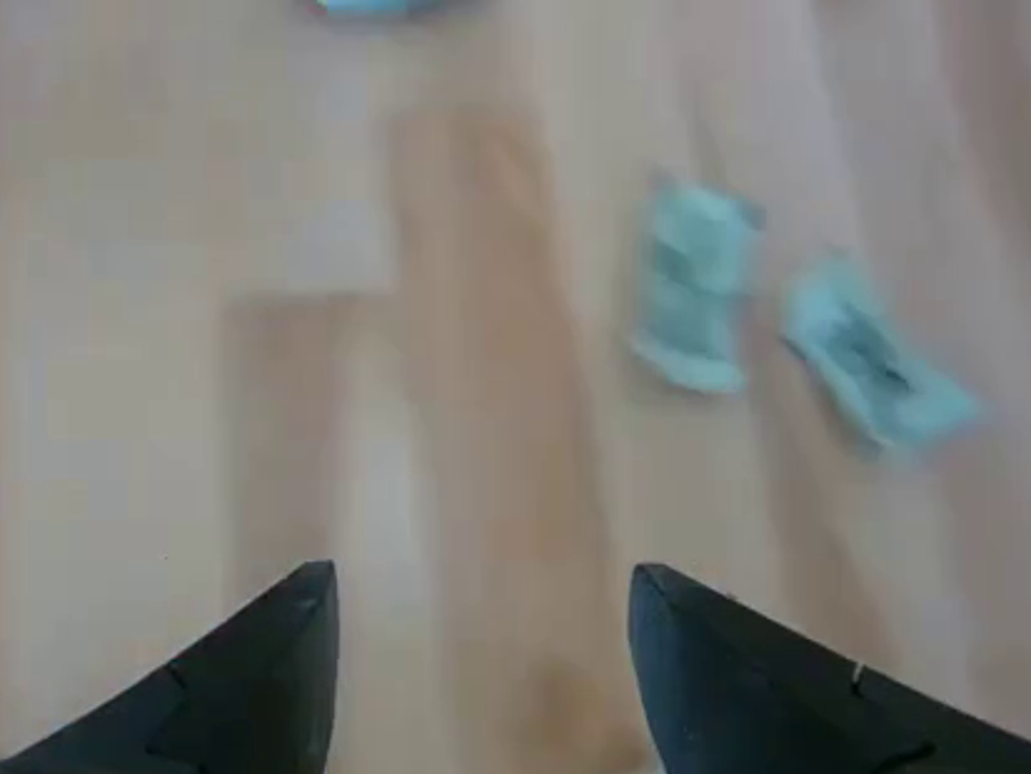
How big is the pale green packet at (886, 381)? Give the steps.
Real size ≈ 5.3 cm
Opposite edges: (797, 280), (935, 438)
Size in pixels = √((935 - 797)² + (438 - 280)²) = 210 px
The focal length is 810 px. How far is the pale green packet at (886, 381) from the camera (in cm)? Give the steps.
Distance = focal length · real size / size in pixels = 810 · 5.3 / 210 = 20.4 cm
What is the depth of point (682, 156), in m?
0.215
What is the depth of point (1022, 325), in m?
0.224
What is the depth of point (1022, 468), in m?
0.215
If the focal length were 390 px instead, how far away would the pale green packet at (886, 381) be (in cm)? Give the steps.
Distance = focal length · real size / size in pixels = 390 · 5.3 / 210 = 9.8 cm
